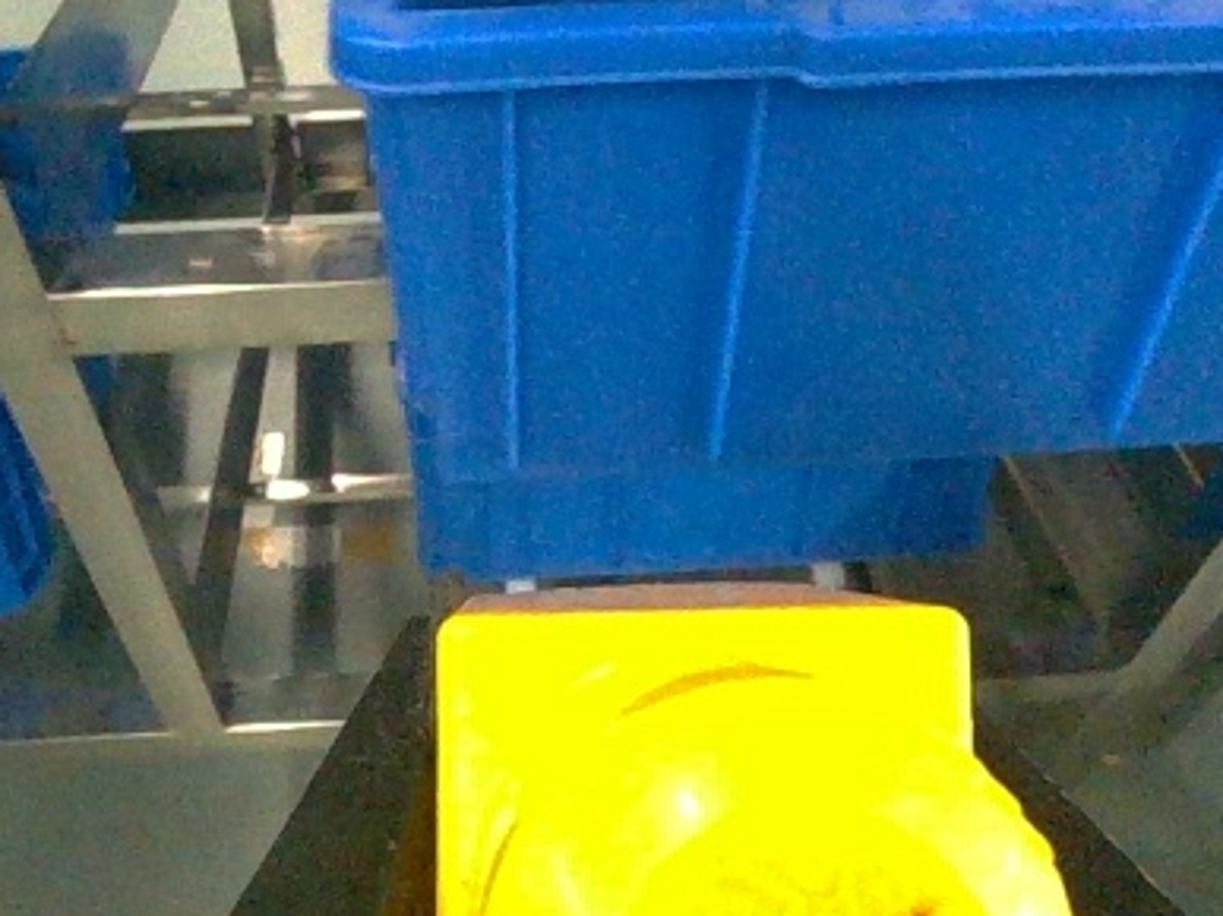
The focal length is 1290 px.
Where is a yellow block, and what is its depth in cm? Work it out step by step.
Location: (741, 911)
Opposite edges: (437, 848), (1050, 848)
Span in pixels = 1050 - 437 = 613 px
Physical span ≈ 3.2 cm
Depth = focal length × physical span / span in pixels = 1290 × 3.2 / 613 = 6.7 cm
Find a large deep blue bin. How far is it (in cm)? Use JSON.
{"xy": [914, 71], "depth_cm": 30.4}
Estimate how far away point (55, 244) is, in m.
0.528
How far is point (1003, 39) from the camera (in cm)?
30.2
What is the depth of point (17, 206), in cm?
50.7
